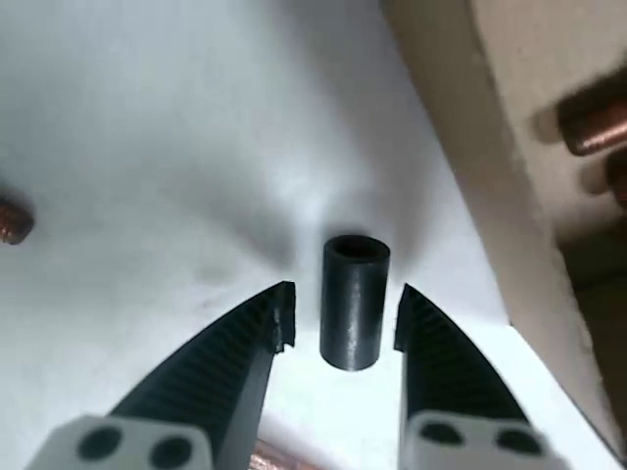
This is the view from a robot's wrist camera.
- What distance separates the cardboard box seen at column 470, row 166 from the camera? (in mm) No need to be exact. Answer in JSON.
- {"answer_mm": 94}
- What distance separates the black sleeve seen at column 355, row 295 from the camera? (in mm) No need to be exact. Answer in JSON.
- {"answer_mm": 109}
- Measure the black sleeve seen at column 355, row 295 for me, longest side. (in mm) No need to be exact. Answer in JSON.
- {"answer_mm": 36}
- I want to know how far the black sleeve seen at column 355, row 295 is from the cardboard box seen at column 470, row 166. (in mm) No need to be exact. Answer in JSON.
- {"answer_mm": 40}
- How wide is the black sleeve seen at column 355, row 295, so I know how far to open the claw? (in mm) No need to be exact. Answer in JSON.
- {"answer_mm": 16}
